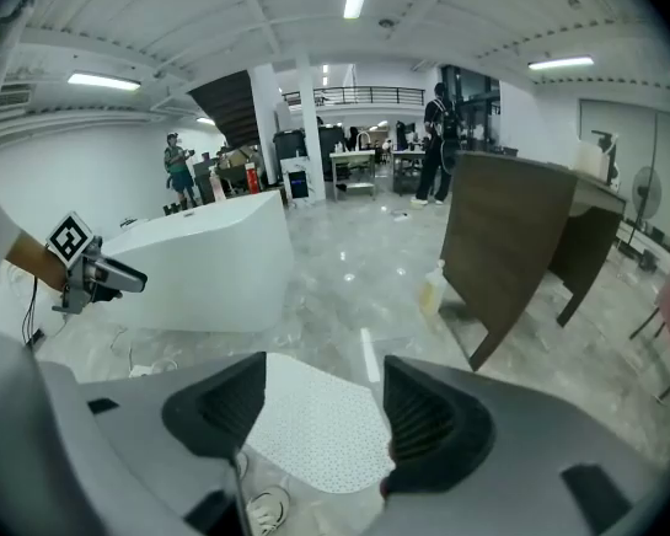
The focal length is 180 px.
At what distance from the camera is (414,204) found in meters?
2.582

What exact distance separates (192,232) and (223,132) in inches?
195.98

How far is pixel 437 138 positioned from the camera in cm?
210.1

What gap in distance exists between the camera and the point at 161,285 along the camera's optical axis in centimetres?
70.3

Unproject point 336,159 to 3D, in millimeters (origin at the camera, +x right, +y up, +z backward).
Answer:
(35, 1797, -2784)

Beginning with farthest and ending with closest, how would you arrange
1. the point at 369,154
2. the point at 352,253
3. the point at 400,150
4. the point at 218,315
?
the point at 400,150
the point at 369,154
the point at 352,253
the point at 218,315

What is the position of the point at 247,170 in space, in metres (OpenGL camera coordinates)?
(-0.577, 0.653, -1.067)

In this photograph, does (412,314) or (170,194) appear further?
(170,194)

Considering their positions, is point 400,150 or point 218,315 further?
point 400,150

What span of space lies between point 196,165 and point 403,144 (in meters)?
4.214

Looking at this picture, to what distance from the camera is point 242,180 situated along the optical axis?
3069 mm

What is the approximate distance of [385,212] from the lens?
241.7cm

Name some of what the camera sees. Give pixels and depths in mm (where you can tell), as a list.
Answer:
- mat (322,429): 513 mm
- dark cabinet (515,244)

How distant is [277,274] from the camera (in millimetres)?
1004

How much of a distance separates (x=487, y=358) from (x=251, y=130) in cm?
552.6

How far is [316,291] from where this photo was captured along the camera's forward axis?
3.729 feet

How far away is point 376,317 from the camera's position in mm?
932

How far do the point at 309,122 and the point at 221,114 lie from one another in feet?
8.299
